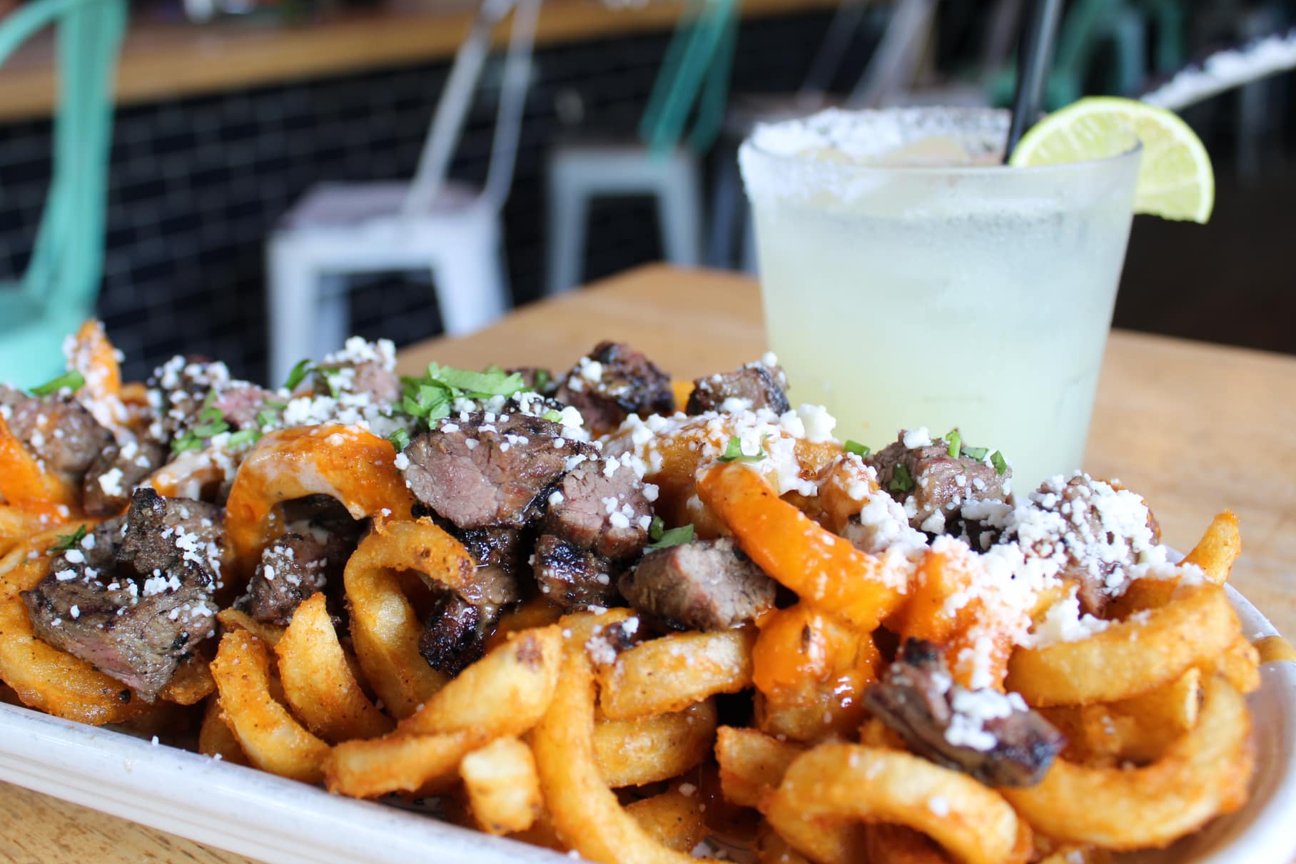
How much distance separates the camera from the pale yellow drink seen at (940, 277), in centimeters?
Depth: 40.0 cm.
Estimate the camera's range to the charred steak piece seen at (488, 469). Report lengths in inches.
About 12.5 in.
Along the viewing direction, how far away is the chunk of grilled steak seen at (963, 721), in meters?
That's 0.274 m.
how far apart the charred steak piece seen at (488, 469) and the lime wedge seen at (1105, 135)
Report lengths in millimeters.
Just about 183 mm.
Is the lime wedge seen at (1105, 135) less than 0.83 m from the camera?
Yes
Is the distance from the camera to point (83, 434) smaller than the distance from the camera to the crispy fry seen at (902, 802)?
No
